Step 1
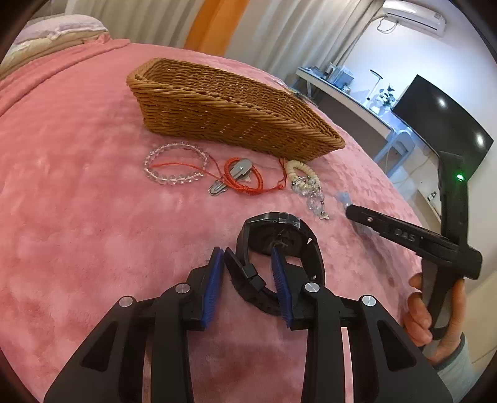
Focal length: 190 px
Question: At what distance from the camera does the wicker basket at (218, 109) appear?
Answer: Somewhere near 0.155 metres.

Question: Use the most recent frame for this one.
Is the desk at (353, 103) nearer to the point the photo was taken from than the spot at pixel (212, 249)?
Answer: No

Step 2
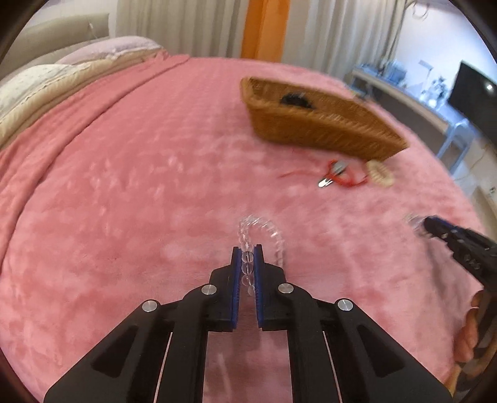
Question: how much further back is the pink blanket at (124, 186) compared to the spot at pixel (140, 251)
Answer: Approximately 0.042 metres.

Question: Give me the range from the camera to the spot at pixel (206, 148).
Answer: About 0.227 metres.

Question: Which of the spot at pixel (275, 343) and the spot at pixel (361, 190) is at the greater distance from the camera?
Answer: The spot at pixel (361, 190) is more distant.

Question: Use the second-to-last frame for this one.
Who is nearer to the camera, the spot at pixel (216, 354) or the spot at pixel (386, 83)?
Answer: The spot at pixel (216, 354) is closer.

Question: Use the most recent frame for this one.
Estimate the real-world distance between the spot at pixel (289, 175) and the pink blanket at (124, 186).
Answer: 0.181 metres

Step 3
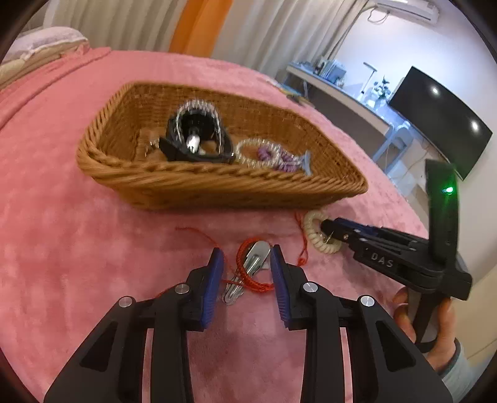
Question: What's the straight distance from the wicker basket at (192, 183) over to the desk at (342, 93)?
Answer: Best guess: 1.596 metres.

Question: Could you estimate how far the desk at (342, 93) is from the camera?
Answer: The depth is 1.191 metres.

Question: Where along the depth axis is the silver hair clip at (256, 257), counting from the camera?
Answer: It's 0.141 metres away.

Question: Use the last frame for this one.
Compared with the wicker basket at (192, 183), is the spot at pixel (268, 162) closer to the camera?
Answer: No

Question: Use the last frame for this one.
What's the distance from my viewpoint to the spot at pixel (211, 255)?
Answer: 0.109 metres.

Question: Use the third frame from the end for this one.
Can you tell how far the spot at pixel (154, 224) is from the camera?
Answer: Close to 0.115 metres.

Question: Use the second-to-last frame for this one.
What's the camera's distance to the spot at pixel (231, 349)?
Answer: The depth is 0.093 metres.

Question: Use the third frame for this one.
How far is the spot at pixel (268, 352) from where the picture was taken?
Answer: I'd estimate 0.100 metres.

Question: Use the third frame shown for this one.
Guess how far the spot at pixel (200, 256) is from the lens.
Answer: Roughly 0.134 metres from the viewpoint.

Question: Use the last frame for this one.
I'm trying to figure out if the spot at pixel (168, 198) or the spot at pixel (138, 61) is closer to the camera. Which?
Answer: Closer: the spot at pixel (168, 198)

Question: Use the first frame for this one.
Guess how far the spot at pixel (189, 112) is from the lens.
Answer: I'd say 0.159 metres.

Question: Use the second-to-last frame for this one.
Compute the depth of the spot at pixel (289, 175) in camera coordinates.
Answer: The camera is 0.213 metres from the spot at pixel (289, 175).

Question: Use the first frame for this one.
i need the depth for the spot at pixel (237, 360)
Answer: 0.079 metres from the camera.

